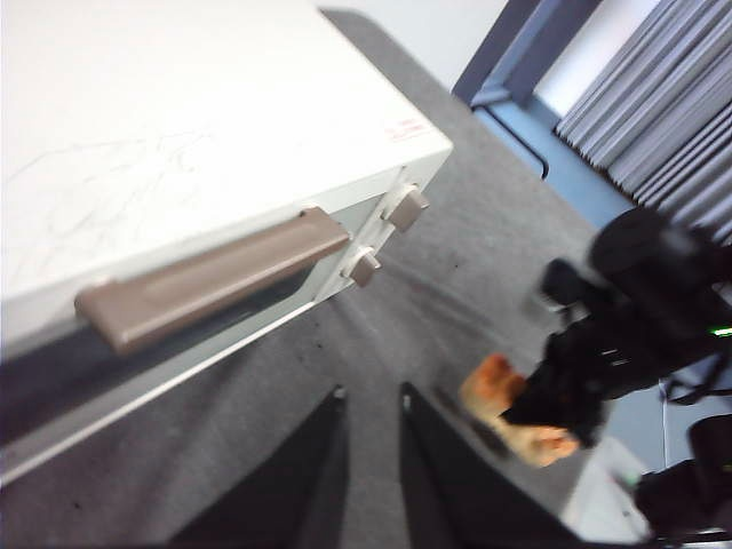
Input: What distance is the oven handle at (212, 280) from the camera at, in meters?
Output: 0.222
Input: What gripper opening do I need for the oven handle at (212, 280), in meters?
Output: 0.027
